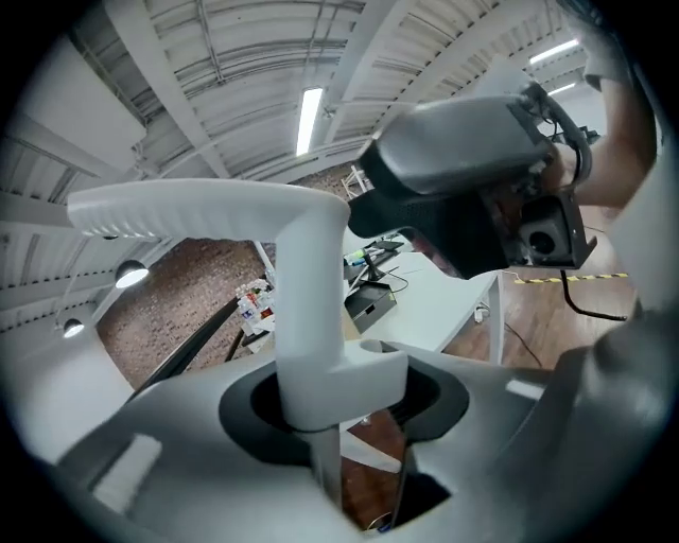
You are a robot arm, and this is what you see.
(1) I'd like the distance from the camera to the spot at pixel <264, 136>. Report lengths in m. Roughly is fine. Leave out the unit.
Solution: 2.0
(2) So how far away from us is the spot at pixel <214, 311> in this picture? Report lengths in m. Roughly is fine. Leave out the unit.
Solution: 2.7
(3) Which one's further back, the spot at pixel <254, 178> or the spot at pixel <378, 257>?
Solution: spot at pixel <254, 178>
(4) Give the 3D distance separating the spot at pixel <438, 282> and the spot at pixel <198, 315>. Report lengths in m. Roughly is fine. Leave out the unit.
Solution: 3.9
